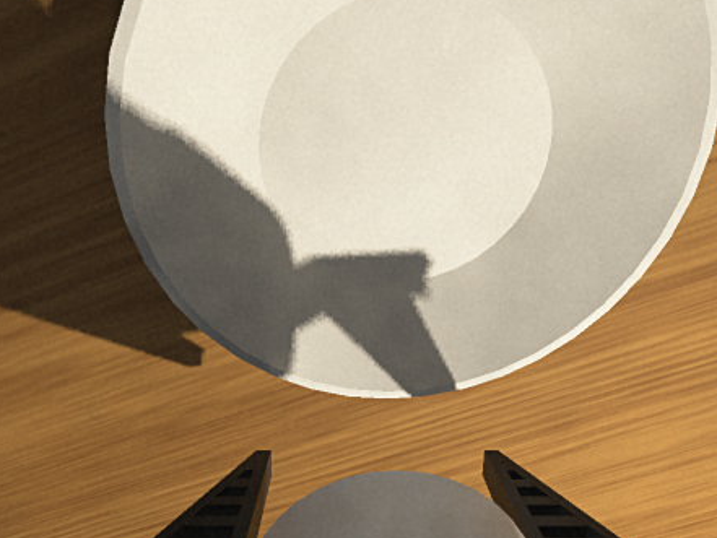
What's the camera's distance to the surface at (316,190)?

14.4 centimetres

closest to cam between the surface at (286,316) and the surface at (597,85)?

The surface at (597,85)

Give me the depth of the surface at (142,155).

11.8 centimetres

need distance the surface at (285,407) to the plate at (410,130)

11.1 centimetres

